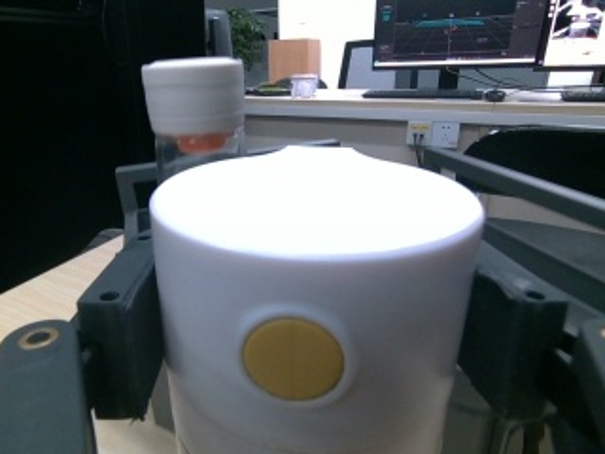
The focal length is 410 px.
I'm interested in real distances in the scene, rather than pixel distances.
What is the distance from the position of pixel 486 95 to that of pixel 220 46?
1276mm

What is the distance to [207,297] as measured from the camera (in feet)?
0.220

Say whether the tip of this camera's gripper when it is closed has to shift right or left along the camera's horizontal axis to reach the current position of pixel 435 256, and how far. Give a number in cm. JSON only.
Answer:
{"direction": "right", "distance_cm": 2.2}

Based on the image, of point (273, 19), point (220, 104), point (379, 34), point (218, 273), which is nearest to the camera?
point (218, 273)

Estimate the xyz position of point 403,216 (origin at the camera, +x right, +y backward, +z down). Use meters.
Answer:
(0.017, -0.071, -0.002)

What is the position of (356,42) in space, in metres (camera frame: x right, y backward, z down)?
(0.285, -2.255, -0.996)

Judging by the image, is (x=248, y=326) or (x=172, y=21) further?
(x=172, y=21)

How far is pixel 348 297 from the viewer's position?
63mm

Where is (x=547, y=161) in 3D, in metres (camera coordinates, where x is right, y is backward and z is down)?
(0.483, -0.863, -0.130)

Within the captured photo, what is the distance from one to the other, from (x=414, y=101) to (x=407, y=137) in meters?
0.137

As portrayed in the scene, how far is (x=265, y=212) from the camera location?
2.77 inches

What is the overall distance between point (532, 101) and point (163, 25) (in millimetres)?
1286

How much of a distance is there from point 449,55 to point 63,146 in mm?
1506

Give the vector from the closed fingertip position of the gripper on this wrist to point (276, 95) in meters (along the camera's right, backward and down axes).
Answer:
(-0.114, -1.690, -0.583)

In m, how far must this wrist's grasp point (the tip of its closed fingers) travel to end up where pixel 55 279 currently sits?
0.474

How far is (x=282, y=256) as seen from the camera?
60mm

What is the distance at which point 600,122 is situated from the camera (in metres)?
1.287

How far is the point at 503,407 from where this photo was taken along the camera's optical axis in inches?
3.16

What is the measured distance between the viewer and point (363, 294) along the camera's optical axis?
0.063 meters

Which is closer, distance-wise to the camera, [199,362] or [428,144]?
[199,362]

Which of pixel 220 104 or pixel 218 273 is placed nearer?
pixel 218 273

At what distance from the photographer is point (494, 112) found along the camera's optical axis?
1.387 m

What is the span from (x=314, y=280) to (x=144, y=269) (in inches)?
1.62

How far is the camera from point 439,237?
2.60 inches

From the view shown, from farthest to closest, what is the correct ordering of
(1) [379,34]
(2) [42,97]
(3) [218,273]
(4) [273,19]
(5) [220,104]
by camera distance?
(4) [273,19] > (1) [379,34] > (2) [42,97] > (5) [220,104] > (3) [218,273]

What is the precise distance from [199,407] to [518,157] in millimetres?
945

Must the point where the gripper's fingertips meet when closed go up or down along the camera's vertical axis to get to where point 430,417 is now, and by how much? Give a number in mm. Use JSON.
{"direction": "down", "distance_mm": 30}
